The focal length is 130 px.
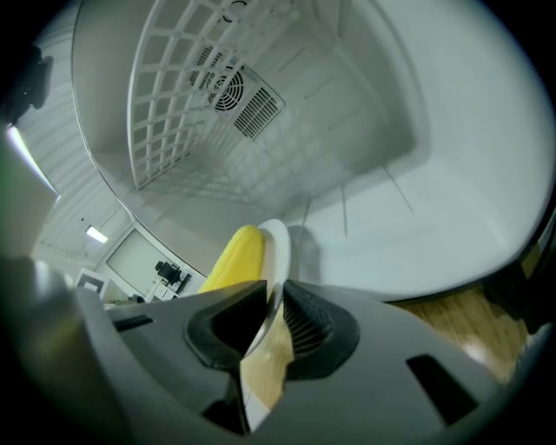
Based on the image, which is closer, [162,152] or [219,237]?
[162,152]

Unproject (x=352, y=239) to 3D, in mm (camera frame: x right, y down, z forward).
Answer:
(71, 19, 114)

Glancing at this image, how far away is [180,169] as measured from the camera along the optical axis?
0.244 meters

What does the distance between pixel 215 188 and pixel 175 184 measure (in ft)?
0.299

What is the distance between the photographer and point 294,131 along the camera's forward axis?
0.646 ft

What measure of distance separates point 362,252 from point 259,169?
247 mm

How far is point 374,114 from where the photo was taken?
13.0 cm

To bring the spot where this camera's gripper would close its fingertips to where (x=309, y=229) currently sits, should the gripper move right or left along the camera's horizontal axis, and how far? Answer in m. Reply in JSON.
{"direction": "right", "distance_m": 0.050}

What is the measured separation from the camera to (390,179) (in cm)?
12.0

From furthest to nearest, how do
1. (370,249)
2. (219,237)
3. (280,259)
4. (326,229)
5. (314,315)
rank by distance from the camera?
(219,237)
(326,229)
(280,259)
(370,249)
(314,315)

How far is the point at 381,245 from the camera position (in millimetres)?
89

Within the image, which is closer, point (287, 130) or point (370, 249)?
point (370, 249)

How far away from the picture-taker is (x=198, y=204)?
0.842 feet

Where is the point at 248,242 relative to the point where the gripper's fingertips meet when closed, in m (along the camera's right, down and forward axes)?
(-0.026, -0.027, 0.040)

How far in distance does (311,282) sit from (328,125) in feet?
0.720

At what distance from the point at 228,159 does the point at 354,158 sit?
25.9cm

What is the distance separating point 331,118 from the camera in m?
0.162

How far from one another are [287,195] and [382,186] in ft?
0.628

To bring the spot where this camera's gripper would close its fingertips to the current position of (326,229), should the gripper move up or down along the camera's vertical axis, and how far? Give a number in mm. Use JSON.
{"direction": "up", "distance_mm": 41}

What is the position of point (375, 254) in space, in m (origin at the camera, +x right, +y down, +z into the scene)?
(0.078, 0.027, 0.088)

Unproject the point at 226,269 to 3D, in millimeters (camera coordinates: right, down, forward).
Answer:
(-54, 53, 128)

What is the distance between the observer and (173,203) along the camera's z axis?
0.220 metres

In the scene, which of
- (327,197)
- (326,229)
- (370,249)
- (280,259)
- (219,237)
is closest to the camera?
(370,249)

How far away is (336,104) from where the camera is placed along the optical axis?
0.145 m

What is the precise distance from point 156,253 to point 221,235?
16.919 feet

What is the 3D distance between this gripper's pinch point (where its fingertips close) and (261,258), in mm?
38

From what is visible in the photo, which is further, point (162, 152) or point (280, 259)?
point (162, 152)
